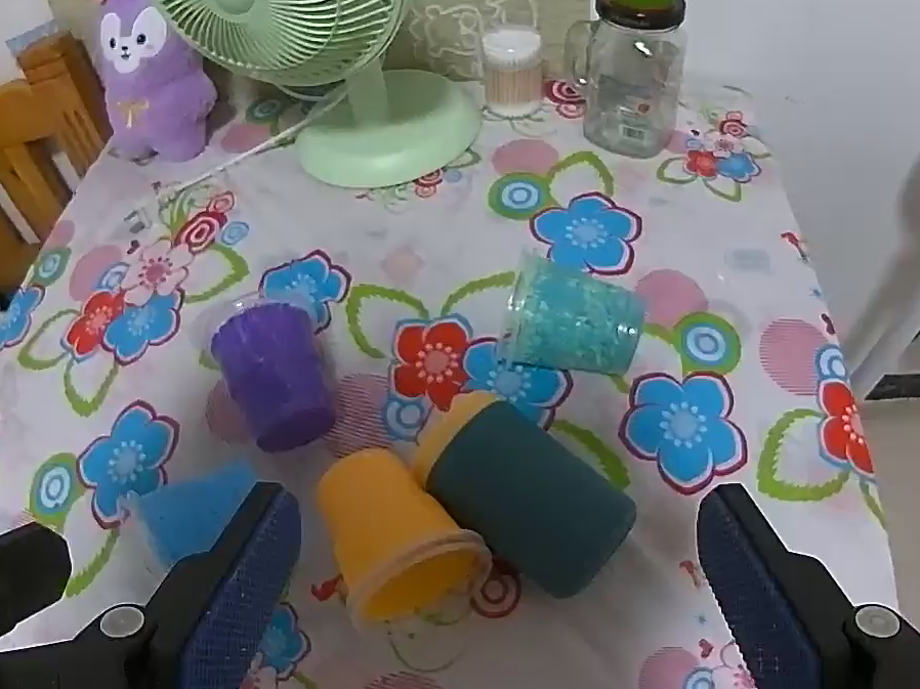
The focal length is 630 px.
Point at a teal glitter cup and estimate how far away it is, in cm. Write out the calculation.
Position in the image: (567, 317)
Edge pixels: (508, 304), (640, 333)
Apparent span = sqrt((640 - 508)^2 + (333 - 304)^2) = 135 px
Actual span: about 8.1 cm
Distance = focal length * actual span / apparent span = 630 * 8.1 / 135 = 37.8 cm
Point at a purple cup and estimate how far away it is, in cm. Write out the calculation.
Position in the image: (265, 350)
Edge pixels: (247, 305), (309, 441)
Apparent span = sqrt((309 - 247)^2 + (441 - 305)^2) = 149 px
Actual span: about 9.1 cm
Distance = focal length * actual span / apparent span = 630 * 9.1 / 149 = 38.5 cm
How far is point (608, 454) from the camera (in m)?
0.37
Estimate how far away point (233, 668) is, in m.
0.08
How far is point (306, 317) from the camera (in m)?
0.39
